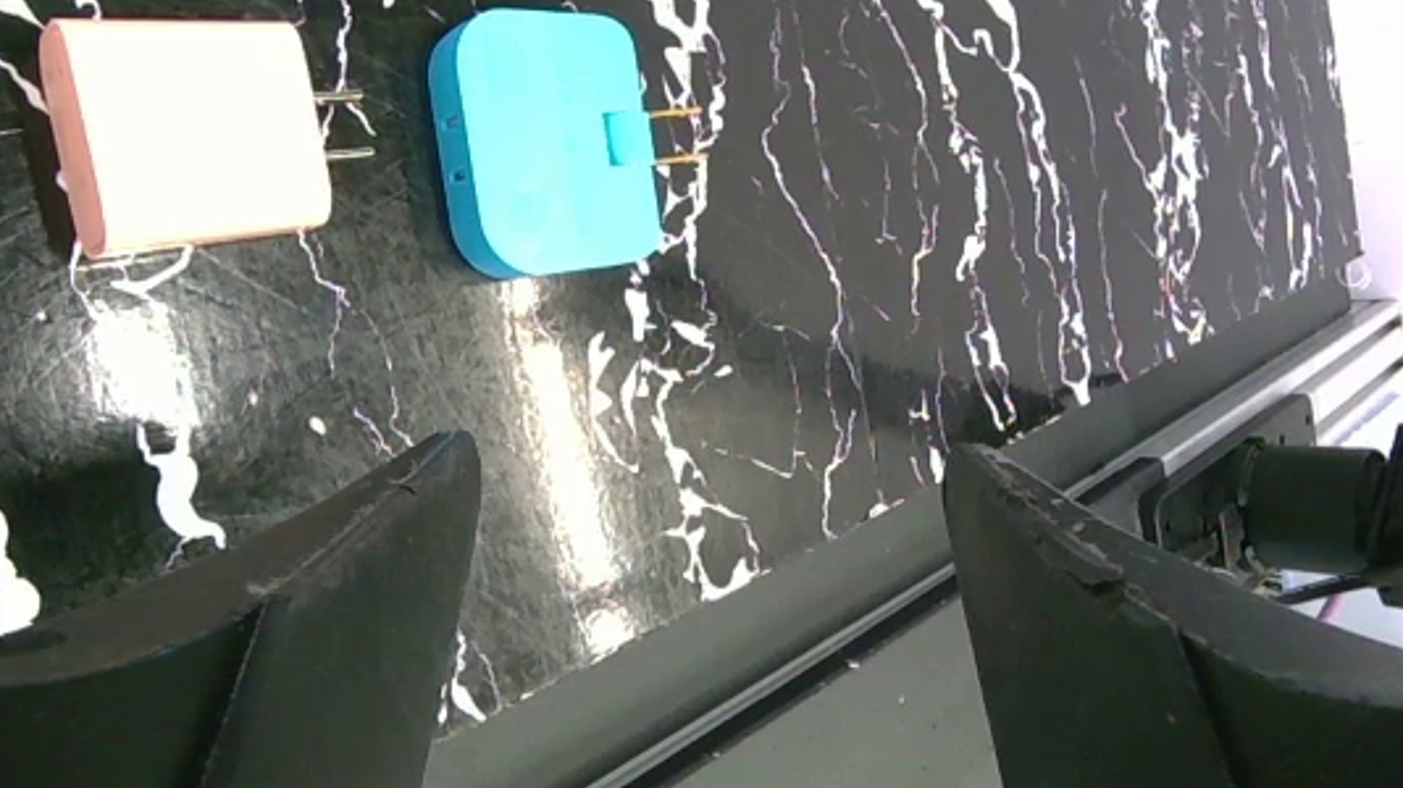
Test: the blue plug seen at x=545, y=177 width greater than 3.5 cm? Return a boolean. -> True
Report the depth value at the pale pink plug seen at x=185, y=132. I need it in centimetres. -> 19.0
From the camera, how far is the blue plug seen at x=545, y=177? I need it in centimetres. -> 25.0
